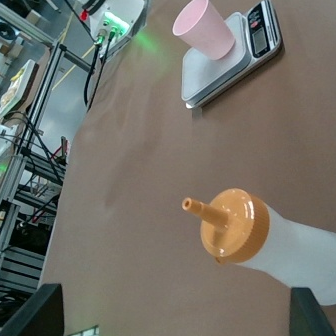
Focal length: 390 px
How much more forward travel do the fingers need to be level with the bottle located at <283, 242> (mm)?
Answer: The bottle located at <283, 242>: 120 mm.
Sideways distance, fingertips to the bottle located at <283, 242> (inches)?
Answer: 2.7 in right.
